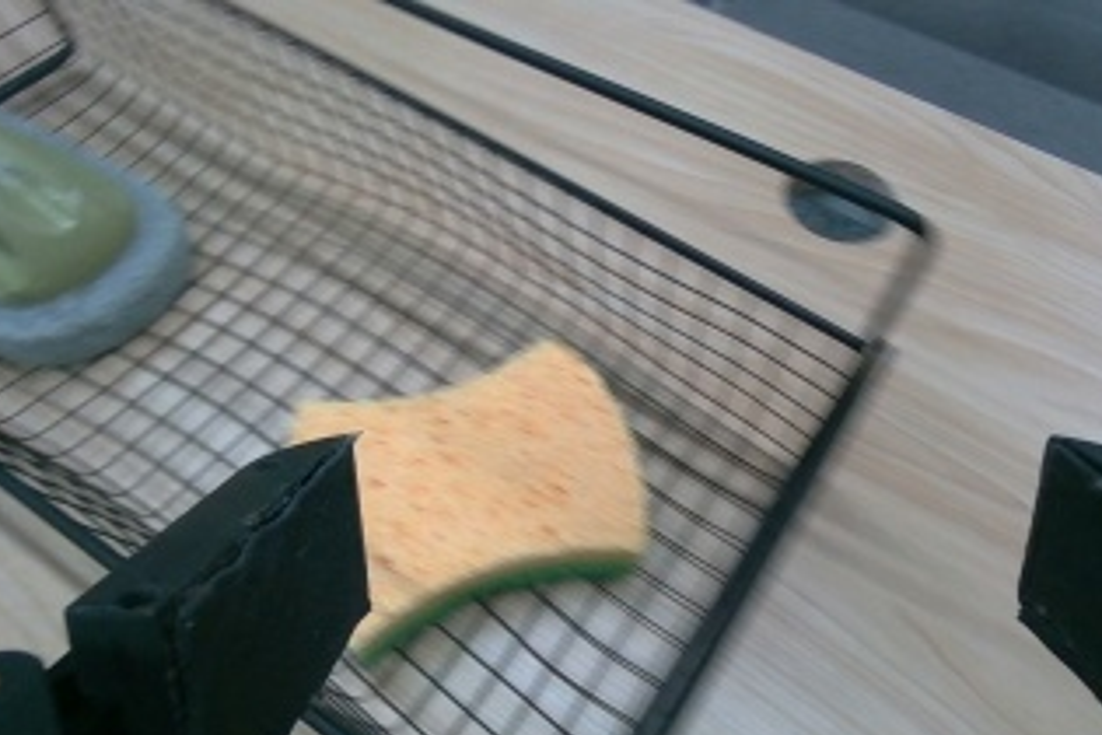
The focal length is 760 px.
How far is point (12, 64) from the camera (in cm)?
33.7
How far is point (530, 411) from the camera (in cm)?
23.6
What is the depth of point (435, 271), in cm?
28.9
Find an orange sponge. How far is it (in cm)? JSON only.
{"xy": [488, 477], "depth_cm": 22.4}
